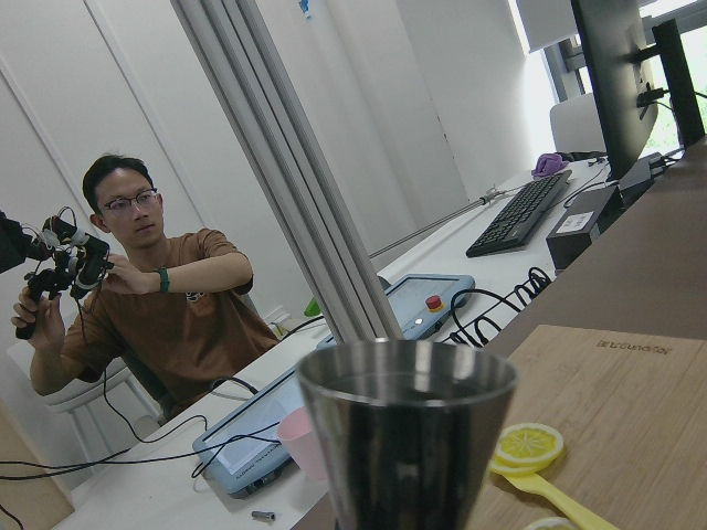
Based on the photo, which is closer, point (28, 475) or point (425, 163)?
point (28, 475)

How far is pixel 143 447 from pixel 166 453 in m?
0.093

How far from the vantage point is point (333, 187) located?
1.613 feet

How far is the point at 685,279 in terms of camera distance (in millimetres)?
601

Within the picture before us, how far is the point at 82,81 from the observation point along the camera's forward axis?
2143 millimetres

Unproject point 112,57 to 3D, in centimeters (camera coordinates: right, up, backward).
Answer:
(-104.7, 91.0, -221.6)

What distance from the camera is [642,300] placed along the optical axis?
601 millimetres

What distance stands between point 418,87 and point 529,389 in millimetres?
2083

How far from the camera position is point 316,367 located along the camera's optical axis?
11.4 centimetres

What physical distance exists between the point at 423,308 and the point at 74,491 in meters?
0.769

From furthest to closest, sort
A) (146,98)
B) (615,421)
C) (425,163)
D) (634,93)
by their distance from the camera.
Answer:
(425,163) > (146,98) > (634,93) > (615,421)

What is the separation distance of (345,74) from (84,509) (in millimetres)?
2192

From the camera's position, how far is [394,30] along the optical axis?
2.294 metres

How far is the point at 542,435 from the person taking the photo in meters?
0.437

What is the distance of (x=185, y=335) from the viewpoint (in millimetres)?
1472

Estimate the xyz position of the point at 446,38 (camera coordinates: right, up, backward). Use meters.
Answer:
(0.436, 1.083, -2.417)

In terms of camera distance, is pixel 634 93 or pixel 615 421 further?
pixel 634 93

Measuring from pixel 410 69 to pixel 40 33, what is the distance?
1.545 m

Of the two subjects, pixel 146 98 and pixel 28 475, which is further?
pixel 146 98

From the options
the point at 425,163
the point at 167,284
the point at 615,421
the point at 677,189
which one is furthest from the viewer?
the point at 425,163

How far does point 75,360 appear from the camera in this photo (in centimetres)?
135.9

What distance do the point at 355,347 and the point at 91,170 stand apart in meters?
1.485

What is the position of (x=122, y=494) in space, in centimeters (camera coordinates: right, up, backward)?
(-41.2, -40.1, -90.9)
